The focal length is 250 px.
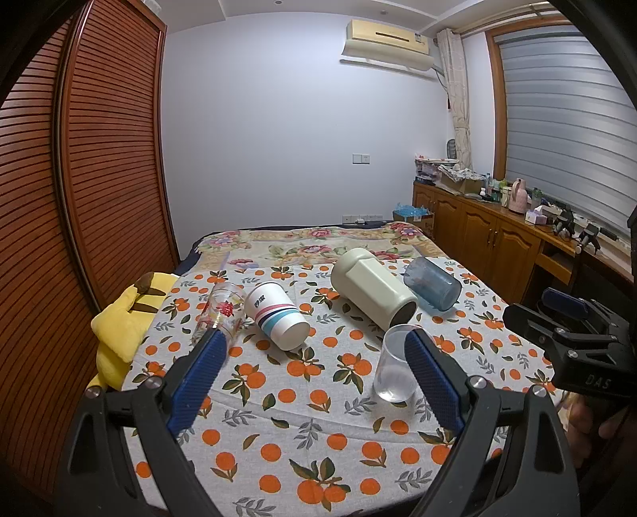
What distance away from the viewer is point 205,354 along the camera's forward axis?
89 millimetres

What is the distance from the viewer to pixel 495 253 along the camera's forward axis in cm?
130.3

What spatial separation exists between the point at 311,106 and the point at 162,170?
1413 mm

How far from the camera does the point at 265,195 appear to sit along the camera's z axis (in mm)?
2136

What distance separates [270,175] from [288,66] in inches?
41.78

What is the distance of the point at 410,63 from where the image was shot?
1.647 m

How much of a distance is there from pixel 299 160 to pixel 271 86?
75.4cm

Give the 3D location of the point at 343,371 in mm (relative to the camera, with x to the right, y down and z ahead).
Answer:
(34, 134, 284)

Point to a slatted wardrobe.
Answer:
[79,178]

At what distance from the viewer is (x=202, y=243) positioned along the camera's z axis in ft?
4.317

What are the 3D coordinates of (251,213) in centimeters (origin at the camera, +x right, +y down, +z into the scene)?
(-61.0, -47.2, 219.2)

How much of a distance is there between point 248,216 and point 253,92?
1168 millimetres

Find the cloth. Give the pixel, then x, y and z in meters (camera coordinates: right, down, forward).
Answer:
[319,437], at (0.003, 0.176, 0.203)

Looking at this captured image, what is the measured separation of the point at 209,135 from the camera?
1.794m

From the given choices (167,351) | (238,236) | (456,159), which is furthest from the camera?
(456,159)

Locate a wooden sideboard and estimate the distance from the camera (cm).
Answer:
(497, 238), 127.0 cm

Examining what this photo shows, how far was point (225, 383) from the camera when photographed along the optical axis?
10.20 inches

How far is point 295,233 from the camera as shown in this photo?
1.472 meters

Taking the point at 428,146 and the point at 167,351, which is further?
the point at 428,146

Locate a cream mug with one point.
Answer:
(372, 293)

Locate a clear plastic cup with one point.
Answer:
(391, 363)

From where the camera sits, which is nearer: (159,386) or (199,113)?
(159,386)

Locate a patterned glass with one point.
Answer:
(217, 314)
